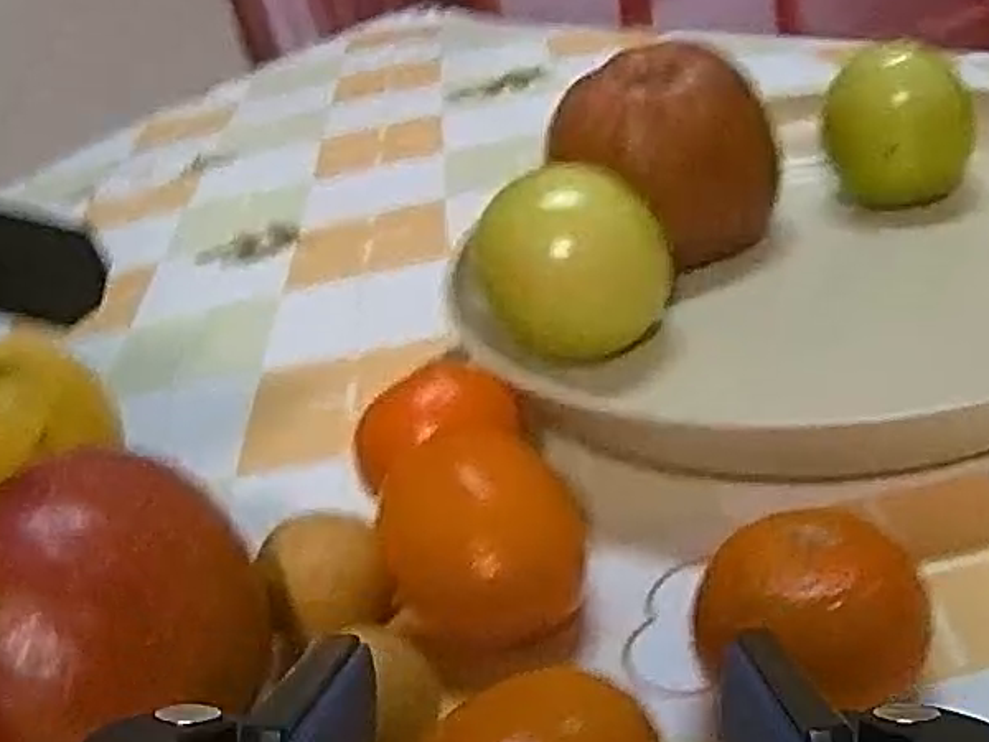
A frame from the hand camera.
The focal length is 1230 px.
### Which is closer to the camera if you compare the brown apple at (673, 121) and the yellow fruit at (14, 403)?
The nearer one is the yellow fruit.

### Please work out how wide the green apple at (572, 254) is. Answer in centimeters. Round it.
About 4 cm across.

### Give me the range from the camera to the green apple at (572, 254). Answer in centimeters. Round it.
The camera is 28 cm from the green apple at (572, 254).

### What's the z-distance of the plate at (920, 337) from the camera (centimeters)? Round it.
I'd say 28 cm.

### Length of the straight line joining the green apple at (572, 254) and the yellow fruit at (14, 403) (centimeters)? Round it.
Looks like 13 cm.

